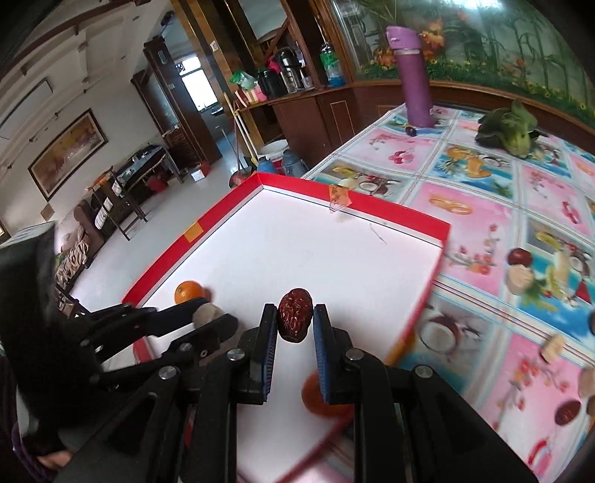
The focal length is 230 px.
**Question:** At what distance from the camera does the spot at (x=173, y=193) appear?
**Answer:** Around 10.0 feet.

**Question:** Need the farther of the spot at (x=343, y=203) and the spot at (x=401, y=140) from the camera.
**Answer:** The spot at (x=401, y=140), it's more distant.

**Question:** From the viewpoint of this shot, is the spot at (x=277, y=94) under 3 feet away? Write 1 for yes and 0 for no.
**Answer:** 0

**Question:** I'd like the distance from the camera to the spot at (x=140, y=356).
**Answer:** I'd estimate 0.5 feet.

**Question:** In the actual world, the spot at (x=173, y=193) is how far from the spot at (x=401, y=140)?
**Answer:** I'd say 11.3 feet.

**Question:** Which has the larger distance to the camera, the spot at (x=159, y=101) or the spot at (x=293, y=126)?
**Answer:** It would be the spot at (x=159, y=101).

